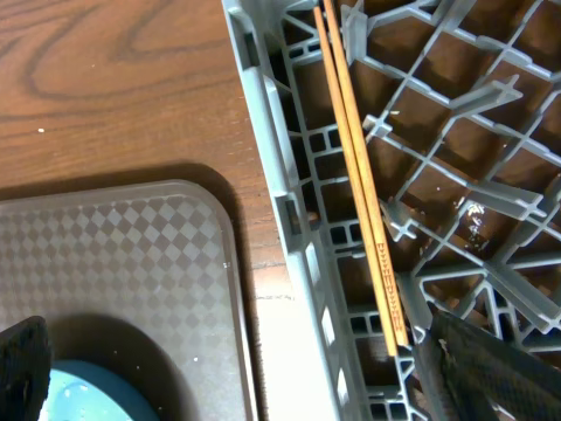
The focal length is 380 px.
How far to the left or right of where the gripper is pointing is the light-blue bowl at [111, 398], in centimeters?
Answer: Left 9.9cm
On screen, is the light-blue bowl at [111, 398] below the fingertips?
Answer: Yes
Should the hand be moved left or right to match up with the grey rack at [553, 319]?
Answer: Right
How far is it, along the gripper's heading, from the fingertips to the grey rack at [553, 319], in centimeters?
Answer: Approx. 6.1cm
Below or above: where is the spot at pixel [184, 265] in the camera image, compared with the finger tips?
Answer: Above
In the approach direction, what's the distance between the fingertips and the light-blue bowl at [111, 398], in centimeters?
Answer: Approx. 14.3cm
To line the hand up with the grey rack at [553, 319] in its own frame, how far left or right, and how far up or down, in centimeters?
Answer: Right 14.3cm, down 4.3cm
